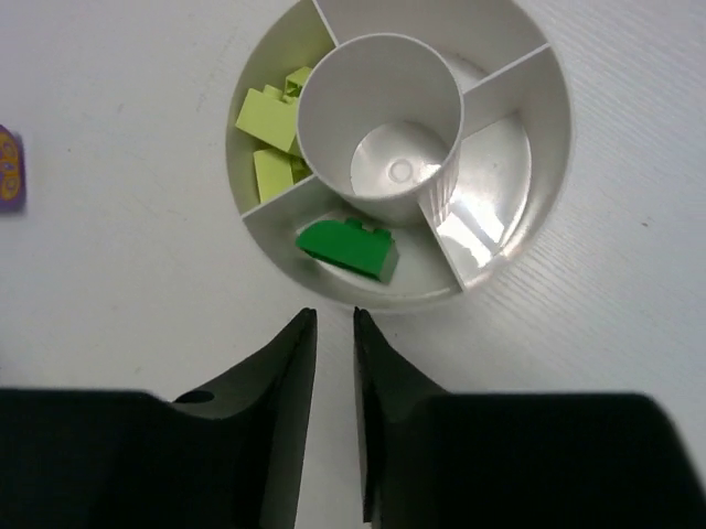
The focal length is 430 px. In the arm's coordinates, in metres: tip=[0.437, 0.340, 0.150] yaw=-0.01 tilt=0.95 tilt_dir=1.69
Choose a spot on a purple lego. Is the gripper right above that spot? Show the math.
Purple lego: pixel (13, 192)
Spot straight below the gripper: (382, 307)
Gap right in the picture ≈ -0.275 m
Gap up in the picture ≈ 0.083 m
Picture right, in the arm's axes = (cos(yaw), sin(yaw)) = (cos(-0.01), sin(-0.01)) = (1.000, -0.010)
Picture up, in the arm's axes = (-sin(yaw), cos(yaw)) = (0.010, 1.000)
Move = gap right × picture right + gap up × picture up = -0.275 × (1.000, -0.010) + 0.083 × (0.010, 1.000) = (-0.274, 0.086) m
Target = tip + move = (0.437, 0.340) + (-0.274, 0.086) = (0.163, 0.426) m
Distance to move = √((-0.274)² + 0.086²) = 0.287 m
Lined up (within 0.02 m)? 0.287 ≥ 0.02, so no
